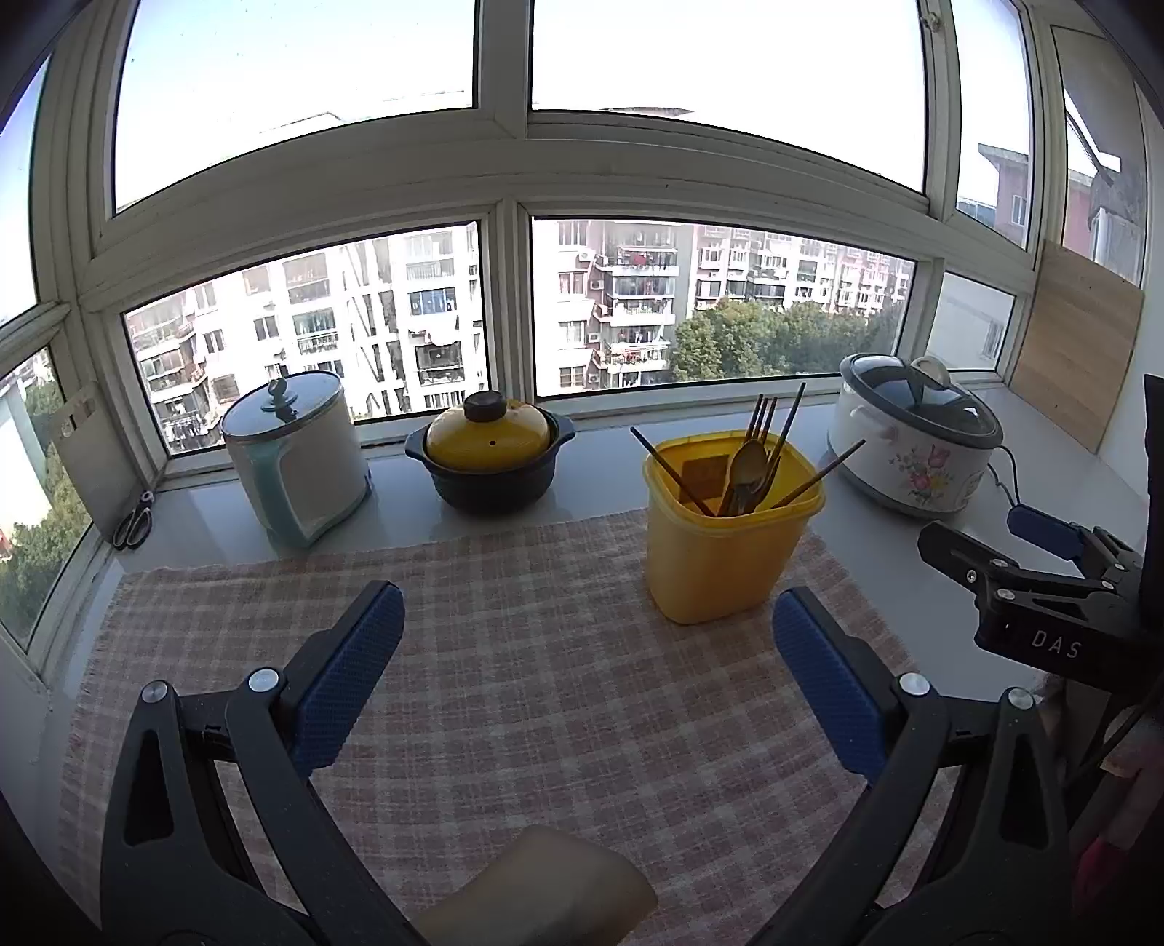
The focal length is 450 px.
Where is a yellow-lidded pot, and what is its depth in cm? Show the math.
Location: (482, 435)
Edge pixels: (428, 431), (550, 431)
Size in the image = 550 - 428 = 122 px
Real size: about 14.2 cm
Depth = focal length * real size / size in the image = 450 * 14.2 / 122 = 52.4 cm
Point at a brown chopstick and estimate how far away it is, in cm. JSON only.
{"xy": [652, 455], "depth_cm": 36.2}
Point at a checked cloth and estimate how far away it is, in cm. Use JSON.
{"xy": [535, 694], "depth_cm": 32.9}
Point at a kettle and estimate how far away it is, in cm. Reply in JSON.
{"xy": [292, 444], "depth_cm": 39.8}
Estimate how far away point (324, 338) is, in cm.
55.9
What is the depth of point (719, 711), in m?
0.311
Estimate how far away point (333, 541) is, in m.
0.463
